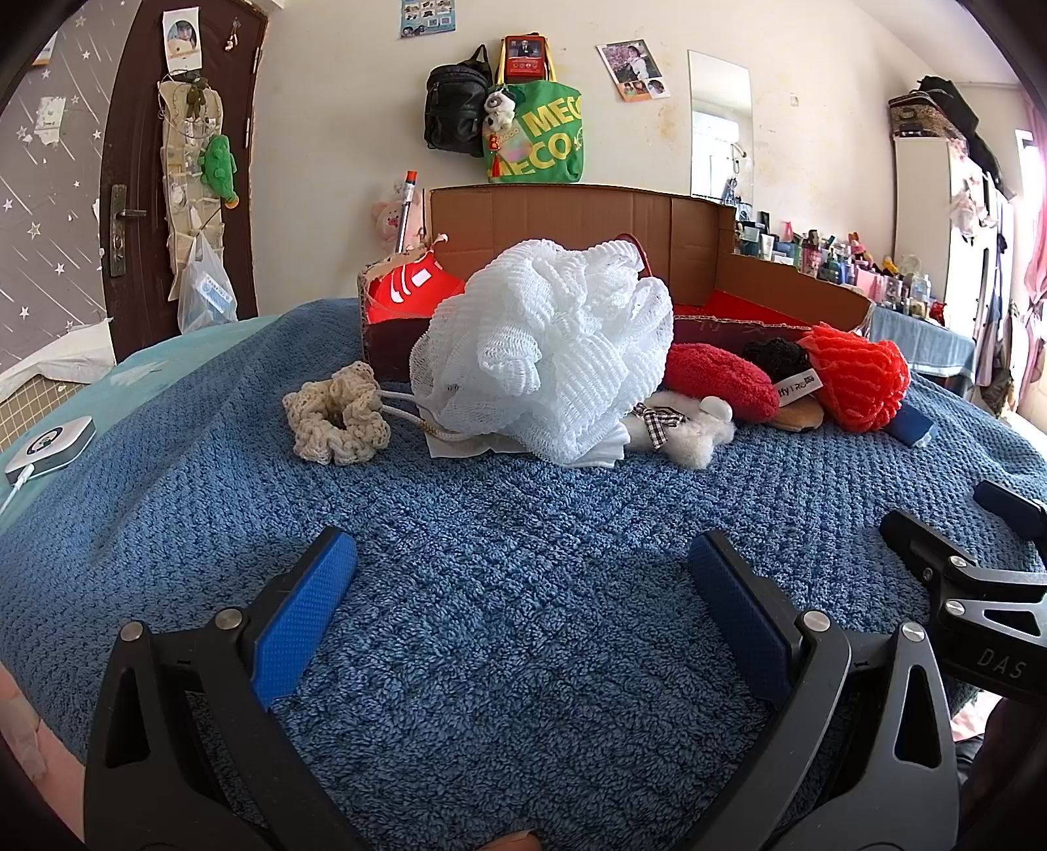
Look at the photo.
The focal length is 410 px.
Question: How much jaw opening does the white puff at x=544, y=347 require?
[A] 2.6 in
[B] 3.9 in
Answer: B

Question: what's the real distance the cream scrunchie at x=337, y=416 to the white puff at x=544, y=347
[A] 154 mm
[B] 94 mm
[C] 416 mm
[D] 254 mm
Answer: B

